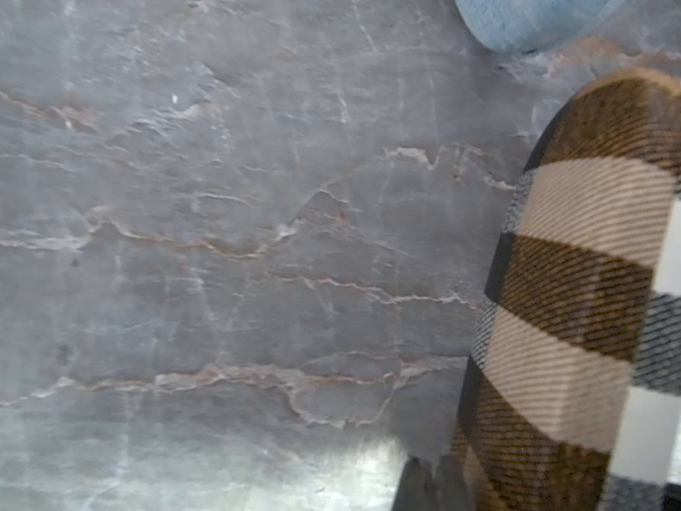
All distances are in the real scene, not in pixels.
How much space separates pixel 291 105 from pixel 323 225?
0.107 ft

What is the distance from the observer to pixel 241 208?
0.120 metres

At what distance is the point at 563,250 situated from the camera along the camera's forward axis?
0.069m

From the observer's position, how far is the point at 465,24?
0.375 feet

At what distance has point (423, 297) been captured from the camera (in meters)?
0.123

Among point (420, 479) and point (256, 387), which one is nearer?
point (420, 479)

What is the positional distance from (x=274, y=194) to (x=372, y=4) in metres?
0.058

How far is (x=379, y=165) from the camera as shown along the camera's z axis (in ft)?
0.390

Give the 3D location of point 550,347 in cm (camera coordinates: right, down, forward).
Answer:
(3.9, 1.6, 6.8)

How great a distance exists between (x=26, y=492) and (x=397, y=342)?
0.107 m

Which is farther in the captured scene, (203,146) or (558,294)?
(203,146)

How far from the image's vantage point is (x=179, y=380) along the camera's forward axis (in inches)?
4.94

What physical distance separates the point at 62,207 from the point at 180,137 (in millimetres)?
34

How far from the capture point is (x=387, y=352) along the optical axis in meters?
0.125

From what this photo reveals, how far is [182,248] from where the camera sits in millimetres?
121

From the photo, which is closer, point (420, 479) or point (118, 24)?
point (420, 479)

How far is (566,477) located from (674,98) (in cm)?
6.4

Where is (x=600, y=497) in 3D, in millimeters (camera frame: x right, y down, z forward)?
(44, 38, 61)

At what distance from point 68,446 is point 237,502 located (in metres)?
0.048

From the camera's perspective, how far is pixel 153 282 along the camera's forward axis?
4.82 inches

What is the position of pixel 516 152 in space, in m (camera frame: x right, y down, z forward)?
(0.056, -0.030, 0.118)
